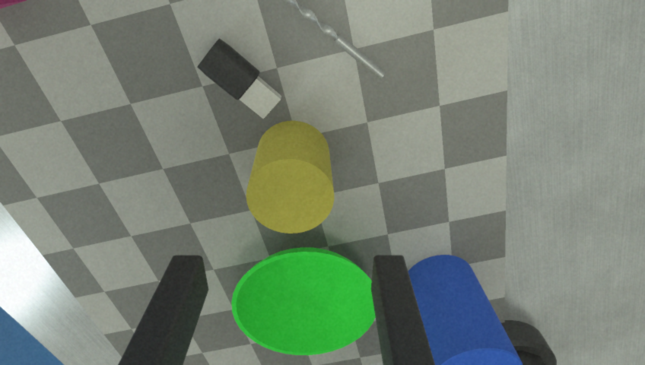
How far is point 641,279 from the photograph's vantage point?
0.992 feet

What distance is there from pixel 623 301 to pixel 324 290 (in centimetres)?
24.5

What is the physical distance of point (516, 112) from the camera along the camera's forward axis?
229 millimetres

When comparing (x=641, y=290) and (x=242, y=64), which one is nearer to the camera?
(x=242, y=64)

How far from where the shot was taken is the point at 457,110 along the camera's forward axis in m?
0.225

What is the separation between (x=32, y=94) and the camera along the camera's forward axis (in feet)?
0.694

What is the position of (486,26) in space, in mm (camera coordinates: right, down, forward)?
(86, -81, 202)

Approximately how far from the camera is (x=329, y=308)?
0.962 feet

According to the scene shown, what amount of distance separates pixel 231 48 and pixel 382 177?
4.62 inches

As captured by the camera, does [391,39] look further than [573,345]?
No

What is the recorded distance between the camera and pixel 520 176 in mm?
251

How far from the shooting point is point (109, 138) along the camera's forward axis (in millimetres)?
226

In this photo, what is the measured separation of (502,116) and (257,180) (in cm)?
14.8

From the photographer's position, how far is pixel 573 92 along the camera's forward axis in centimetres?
22.4

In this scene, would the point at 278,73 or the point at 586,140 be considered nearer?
the point at 278,73

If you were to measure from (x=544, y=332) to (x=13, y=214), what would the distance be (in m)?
0.411

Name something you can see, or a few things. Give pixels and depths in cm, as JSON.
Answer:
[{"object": "bowl", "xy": [303, 302], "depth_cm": 29.3}, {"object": "cylinder", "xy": [291, 179], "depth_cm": 18.7}, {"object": "plug", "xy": [239, 78], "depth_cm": 19.8}]

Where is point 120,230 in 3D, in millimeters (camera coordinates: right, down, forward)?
(-135, 32, 259)
